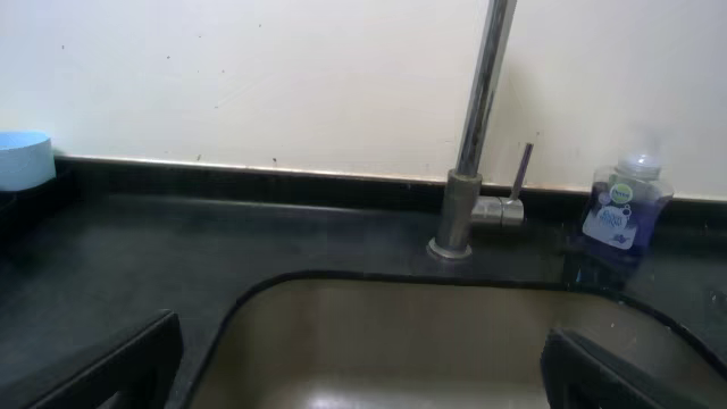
The gripper needs to line up with the soap bottle at column 625, row 198; what side-to-side move does that take (centimeters)?
29.6cm to the right

The gripper tips — how far from the faucet at column 477, row 126 (centimeters)?
31.1cm

Along the gripper's pointing direction, would the soap bottle at column 625, row 198 lie beyond a 60cm advance? Yes or no?
No

